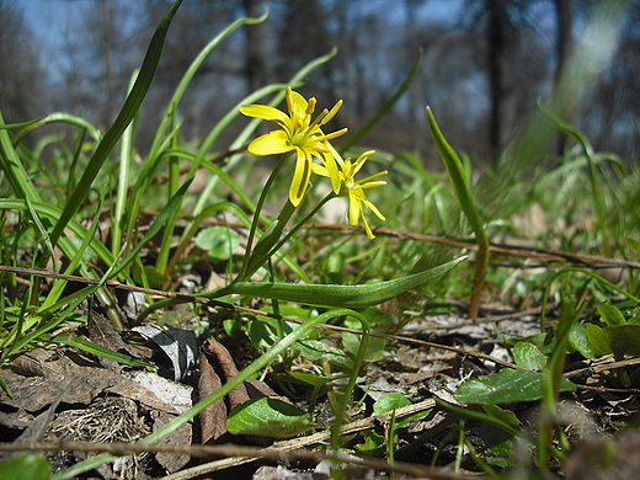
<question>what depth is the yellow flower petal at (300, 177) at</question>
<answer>That's 15.0 cm.</answer>
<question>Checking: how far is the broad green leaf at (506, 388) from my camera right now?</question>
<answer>Close to 15.9 cm.</answer>
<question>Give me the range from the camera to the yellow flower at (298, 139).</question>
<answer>Its depth is about 15.8 cm.</answer>
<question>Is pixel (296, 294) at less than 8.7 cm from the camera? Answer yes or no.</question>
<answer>no</answer>
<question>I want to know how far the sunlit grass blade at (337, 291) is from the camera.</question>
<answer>15.9 cm or so.</answer>
